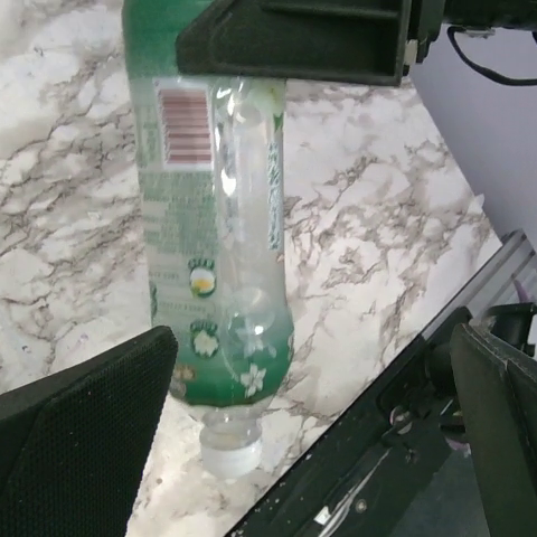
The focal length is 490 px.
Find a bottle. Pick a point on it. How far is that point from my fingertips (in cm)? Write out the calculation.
Where the fingertips would meet: pixel (311, 335), depth ≈ 14.9 cm
Bottle: pixel (207, 118), depth ≈ 18.2 cm
Forward = object depth - fingertip depth = 18.2 - 14.9 = 3.3 cm
Right of the fingertips ≈ -4.1 cm
Down from the fingertips ≈ -7.7 cm
Distance = sqrt(forward^2 + right^2 + down^2) = sqrt(3.3^2 + (-4.1)^2 + (-7.7)^2) = 9.3 cm
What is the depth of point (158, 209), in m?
0.19
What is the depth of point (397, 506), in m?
0.49
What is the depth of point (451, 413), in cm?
56.2
